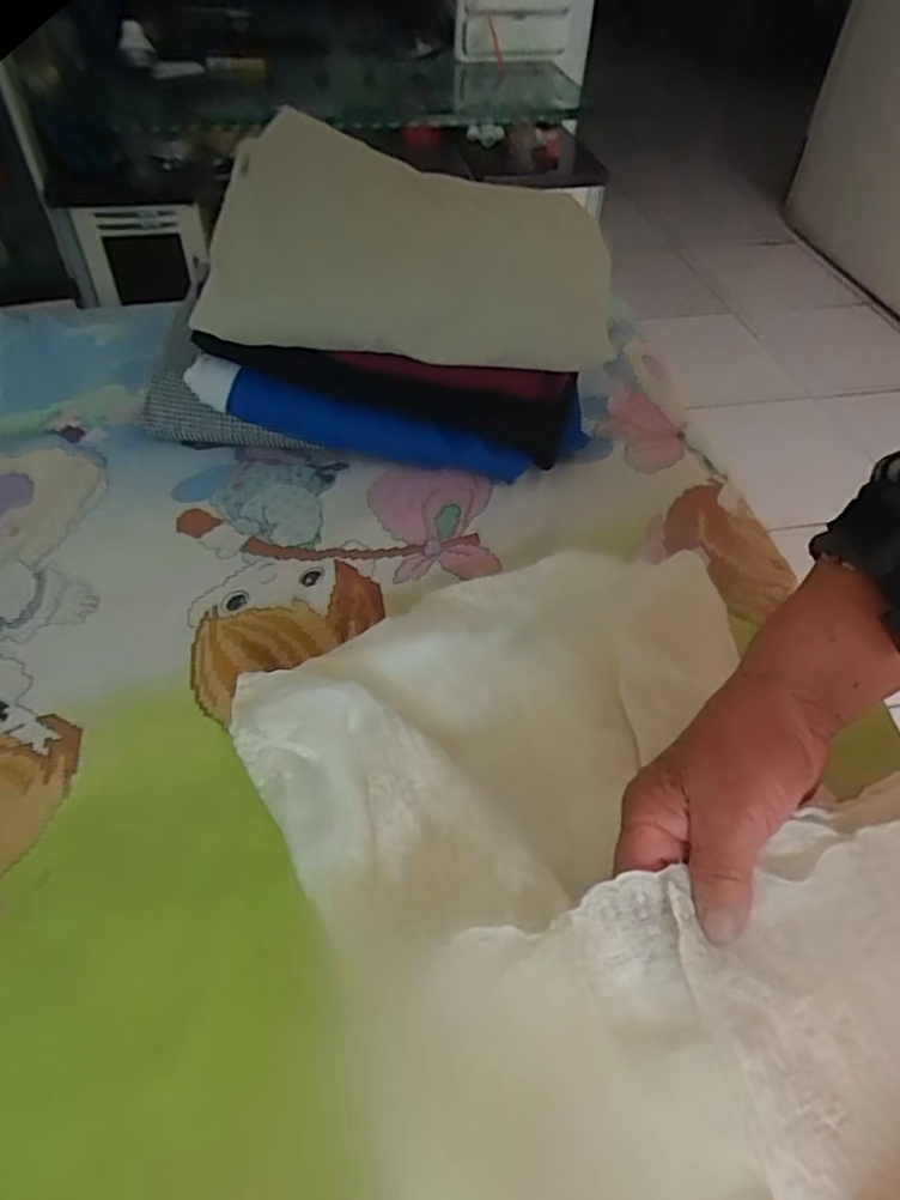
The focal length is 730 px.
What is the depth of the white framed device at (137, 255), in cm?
151.4
